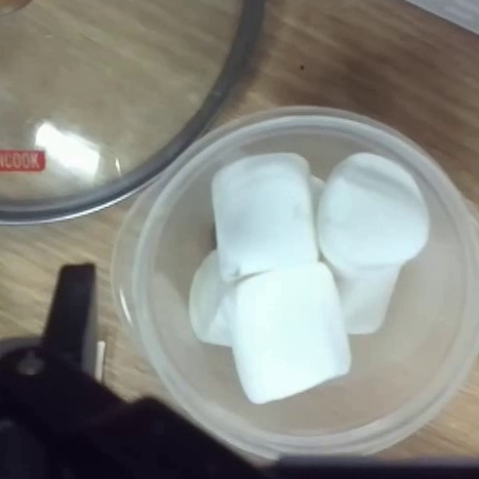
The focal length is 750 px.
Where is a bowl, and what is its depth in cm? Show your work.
Pixel: (364, 409)
Edges: (214, 131), (403, 437)
Size in the image = √((403 - 214)² + (437 - 131)²) = 360 px
Physical size ≈ 9.1 cm
Depth = focal length × physical size / size in the image = 750 × 9.1 / 360 = 19.0 cm
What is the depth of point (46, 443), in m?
0.101
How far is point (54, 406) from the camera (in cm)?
10.4
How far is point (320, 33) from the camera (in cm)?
25.1
